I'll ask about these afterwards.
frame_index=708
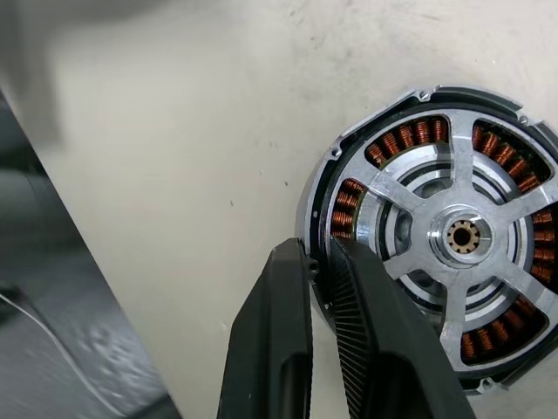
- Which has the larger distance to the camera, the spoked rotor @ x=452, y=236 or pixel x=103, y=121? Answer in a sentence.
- Between pixel x=103, y=121 and the spoked rotor @ x=452, y=236, the one that lies farther from the camera is pixel x=103, y=121.
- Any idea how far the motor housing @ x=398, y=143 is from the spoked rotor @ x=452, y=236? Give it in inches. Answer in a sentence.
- The motor housing @ x=398, y=143 and the spoked rotor @ x=452, y=236 sit about 1.2 in from each other.
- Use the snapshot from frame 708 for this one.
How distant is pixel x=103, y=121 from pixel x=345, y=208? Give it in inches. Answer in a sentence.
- The distance of pixel x=345, y=208 from pixel x=103, y=121 is about 4.1 in.
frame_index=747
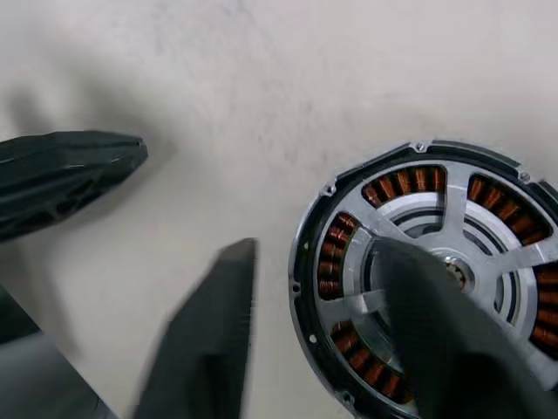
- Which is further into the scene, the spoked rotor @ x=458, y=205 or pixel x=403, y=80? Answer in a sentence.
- Between pixel x=403, y=80 and the spoked rotor @ x=458, y=205, the one that lies farther from the camera is pixel x=403, y=80.
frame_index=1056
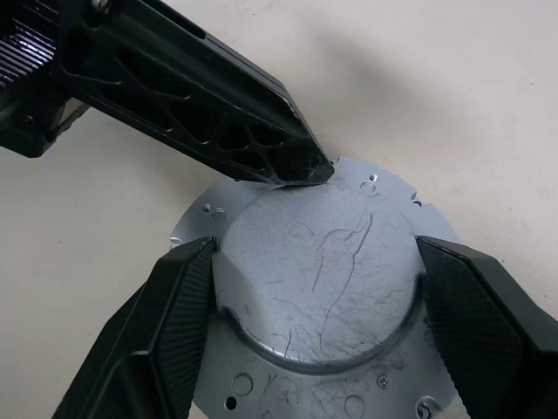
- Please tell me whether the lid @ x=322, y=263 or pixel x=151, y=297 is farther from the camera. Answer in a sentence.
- Of the lid @ x=322, y=263 and pixel x=151, y=297, the one sitting further away is the lid @ x=322, y=263.
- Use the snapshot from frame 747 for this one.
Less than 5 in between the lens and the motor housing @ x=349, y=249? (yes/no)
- yes
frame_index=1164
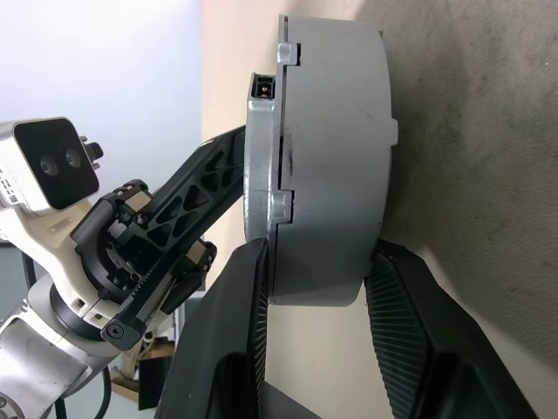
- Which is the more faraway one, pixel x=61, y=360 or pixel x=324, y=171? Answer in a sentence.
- As for pixel x=61, y=360 and pixel x=324, y=171, the farther away is pixel x=61, y=360.
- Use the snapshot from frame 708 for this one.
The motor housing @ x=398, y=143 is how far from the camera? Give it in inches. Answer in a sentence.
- The motor housing @ x=398, y=143 sits 4.1 in from the camera.
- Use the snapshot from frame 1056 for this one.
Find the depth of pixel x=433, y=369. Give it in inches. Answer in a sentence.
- The range from the camera to pixel x=433, y=369 is 3.2 in.
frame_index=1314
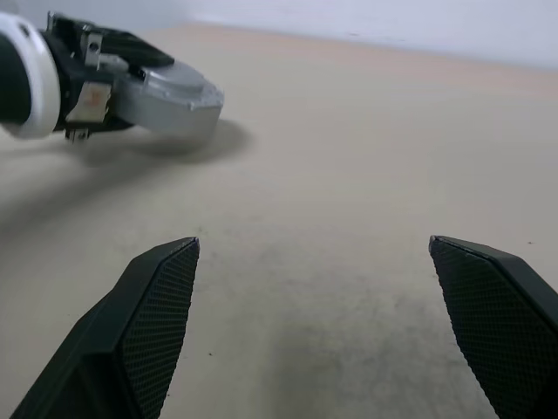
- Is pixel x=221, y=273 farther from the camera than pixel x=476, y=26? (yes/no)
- no
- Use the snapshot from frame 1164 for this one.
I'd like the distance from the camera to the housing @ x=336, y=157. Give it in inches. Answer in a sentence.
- The housing @ x=336, y=157 is at a depth of 3.1 in.
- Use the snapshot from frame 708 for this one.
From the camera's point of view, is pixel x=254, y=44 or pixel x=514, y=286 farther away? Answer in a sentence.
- Between pixel x=514, y=286 and pixel x=254, y=44, the more distant from the lens is pixel x=254, y=44.
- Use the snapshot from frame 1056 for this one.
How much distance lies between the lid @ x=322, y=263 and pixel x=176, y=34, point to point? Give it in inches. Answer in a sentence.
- The estimated distance from pixel x=176, y=34 to the lid @ x=322, y=263 is 2.6 in.
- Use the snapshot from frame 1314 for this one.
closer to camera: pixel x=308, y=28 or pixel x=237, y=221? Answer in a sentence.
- Looking at pixel x=308, y=28 and pixel x=237, y=221, the camera sits closer to pixel x=237, y=221.
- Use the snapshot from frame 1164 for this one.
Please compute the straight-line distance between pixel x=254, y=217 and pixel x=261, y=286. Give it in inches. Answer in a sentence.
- The 3D distance between pixel x=254, y=217 and pixel x=261, y=286 comes to 0.8 in.
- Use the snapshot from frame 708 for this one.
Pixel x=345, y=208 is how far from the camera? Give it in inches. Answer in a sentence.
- The z-distance from the camera to pixel x=345, y=208 is 4.1 in.
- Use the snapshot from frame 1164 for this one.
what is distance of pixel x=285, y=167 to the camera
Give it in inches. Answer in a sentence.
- Pixel x=285, y=167 has a depth from the camera of 3.1 in.
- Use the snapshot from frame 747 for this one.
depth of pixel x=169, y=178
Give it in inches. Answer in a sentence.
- Relative to the camera, pixel x=169, y=178 sits at a depth of 6.1 in.
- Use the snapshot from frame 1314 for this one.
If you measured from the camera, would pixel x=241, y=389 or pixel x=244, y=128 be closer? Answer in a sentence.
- Of pixel x=241, y=389 and pixel x=244, y=128, the one in front from the camera's view is pixel x=241, y=389.
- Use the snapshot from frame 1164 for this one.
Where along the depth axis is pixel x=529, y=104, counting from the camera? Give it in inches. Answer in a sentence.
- The photo places pixel x=529, y=104 at a depth of 2.8 in.
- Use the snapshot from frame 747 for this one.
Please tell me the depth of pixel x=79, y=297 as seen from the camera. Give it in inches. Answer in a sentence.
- The z-distance from the camera to pixel x=79, y=297 is 5.8 in.
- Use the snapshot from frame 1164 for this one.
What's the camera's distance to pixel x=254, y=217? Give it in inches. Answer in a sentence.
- In camera coordinates, pixel x=254, y=217 has a depth of 3.5 in.
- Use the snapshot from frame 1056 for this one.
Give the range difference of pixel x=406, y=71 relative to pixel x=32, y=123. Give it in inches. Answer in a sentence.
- The depth of pixel x=406, y=71 exceeds that of pixel x=32, y=123 by 4.2 in.
